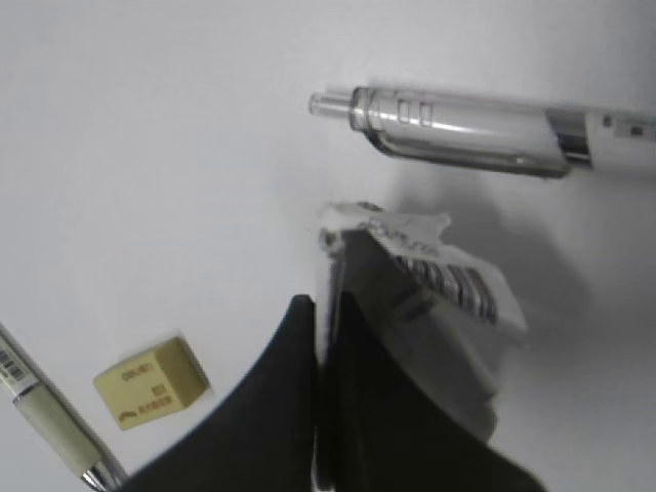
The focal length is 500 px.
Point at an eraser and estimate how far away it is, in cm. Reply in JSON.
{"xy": [152, 382], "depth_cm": 15.9}
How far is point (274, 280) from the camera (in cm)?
14.6
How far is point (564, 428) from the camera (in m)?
0.127
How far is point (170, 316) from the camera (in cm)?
16.4
